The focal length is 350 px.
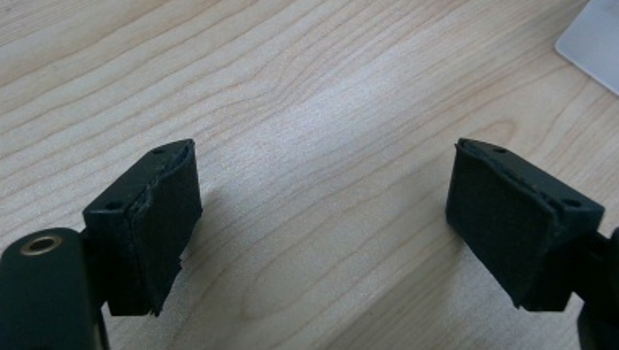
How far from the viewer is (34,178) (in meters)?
0.106

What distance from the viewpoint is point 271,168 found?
4.37 inches

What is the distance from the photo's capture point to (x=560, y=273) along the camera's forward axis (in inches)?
2.65

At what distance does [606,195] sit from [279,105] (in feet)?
0.356

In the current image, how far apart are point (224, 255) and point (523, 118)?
0.110m

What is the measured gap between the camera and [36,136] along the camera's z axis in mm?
112

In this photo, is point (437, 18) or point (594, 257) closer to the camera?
point (594, 257)

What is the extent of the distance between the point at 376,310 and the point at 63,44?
0.474 feet

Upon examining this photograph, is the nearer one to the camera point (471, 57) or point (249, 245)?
point (249, 245)

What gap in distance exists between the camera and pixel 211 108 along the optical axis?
11.9 centimetres

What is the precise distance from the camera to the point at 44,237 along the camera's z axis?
0.064 meters

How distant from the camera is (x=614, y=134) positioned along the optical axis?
122 mm

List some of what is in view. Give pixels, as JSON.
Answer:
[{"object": "clear plastic case", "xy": [608, 33]}]

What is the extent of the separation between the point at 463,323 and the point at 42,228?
0.403 feet

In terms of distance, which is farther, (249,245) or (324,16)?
(324,16)

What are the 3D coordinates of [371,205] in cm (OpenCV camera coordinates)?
(1.9, 0.9, 10.7)

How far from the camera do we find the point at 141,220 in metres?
0.067

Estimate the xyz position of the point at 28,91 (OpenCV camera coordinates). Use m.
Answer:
(-0.099, -0.029, 0.119)
